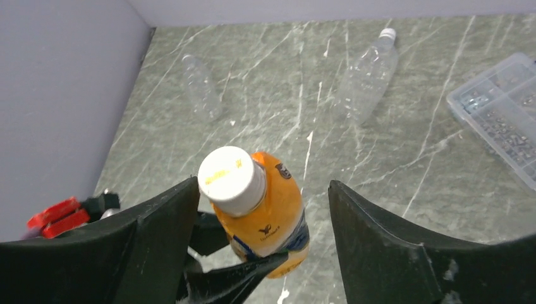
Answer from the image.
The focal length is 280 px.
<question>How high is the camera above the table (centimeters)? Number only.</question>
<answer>51.2</answer>
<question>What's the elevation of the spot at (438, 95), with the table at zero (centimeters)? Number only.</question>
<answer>0.0</answer>
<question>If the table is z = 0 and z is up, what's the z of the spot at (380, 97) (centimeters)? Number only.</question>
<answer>2.7</answer>
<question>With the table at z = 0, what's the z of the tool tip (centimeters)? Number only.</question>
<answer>37.2</answer>
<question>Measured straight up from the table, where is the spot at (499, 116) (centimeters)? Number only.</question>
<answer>3.9</answer>
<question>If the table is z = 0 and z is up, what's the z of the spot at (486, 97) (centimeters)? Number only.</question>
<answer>4.0</answer>
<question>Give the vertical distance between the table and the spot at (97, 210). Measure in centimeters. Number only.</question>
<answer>39.7</answer>
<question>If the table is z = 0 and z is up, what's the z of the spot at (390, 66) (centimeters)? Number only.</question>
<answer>3.3</answer>
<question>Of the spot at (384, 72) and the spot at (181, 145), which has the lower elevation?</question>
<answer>spot at (181, 145)</answer>
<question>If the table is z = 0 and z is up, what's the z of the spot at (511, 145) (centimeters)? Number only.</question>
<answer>4.0</answer>
